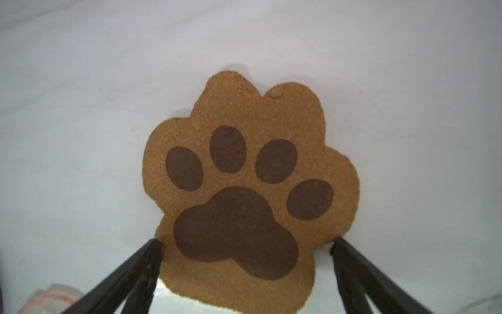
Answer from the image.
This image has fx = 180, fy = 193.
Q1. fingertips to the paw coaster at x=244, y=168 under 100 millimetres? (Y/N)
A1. Y

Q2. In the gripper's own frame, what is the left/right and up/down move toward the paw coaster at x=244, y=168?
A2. right by 1 millimetre / up by 36 millimetres

